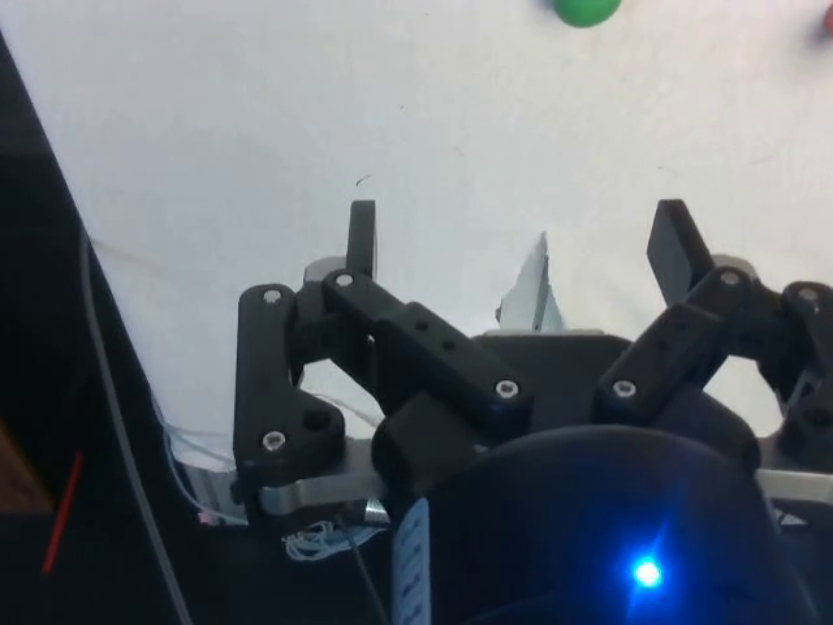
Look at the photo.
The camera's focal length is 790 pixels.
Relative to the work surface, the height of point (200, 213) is 0 mm.
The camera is 484 mm above the work surface.
